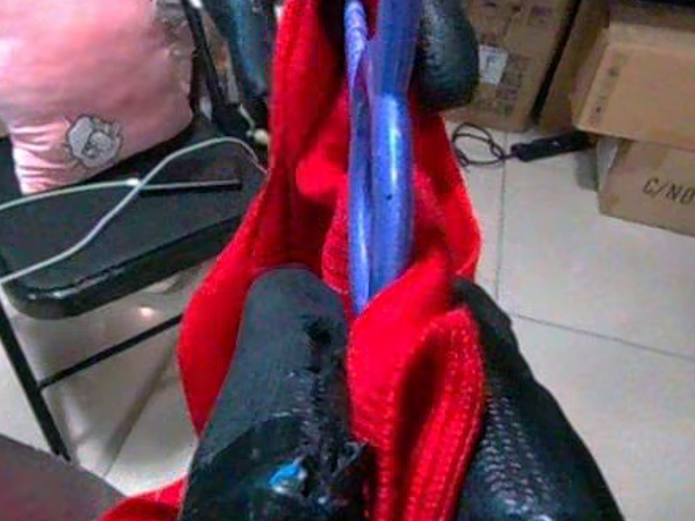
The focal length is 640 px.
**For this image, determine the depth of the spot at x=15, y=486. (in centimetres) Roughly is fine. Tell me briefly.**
About 31 centimeters.

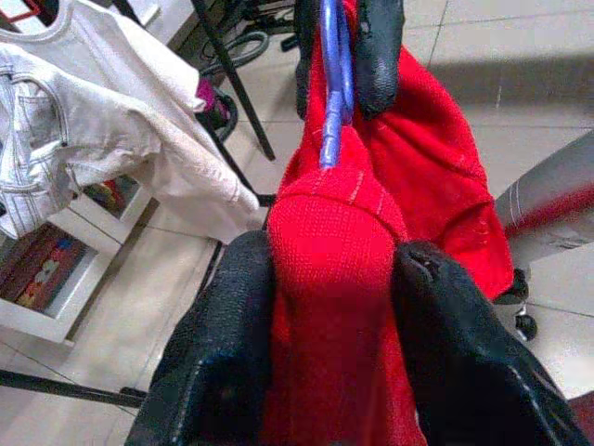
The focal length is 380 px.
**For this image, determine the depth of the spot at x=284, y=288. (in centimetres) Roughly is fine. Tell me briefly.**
About 7 centimeters.

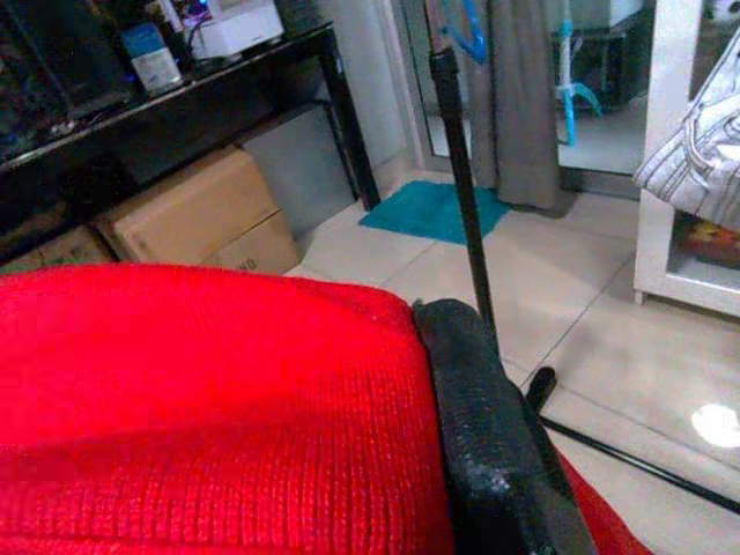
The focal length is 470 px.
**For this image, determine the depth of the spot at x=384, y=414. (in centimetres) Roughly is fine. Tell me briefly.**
About 6 centimeters.

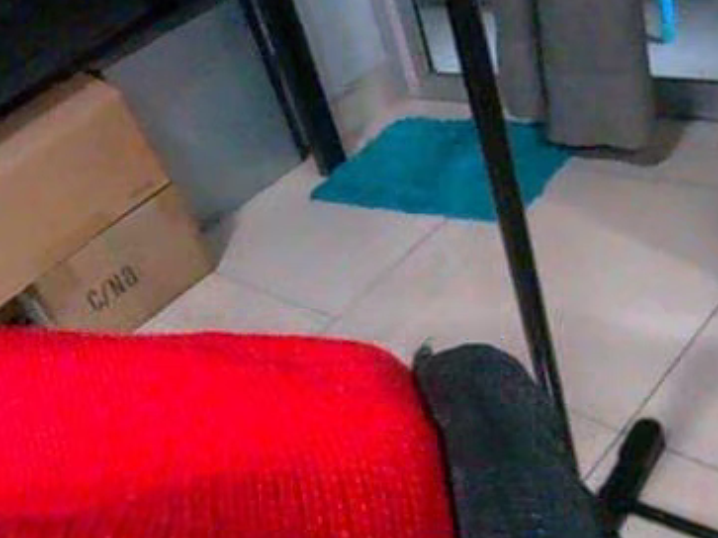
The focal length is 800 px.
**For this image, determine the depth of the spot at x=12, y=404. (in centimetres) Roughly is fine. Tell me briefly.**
About 7 centimeters.

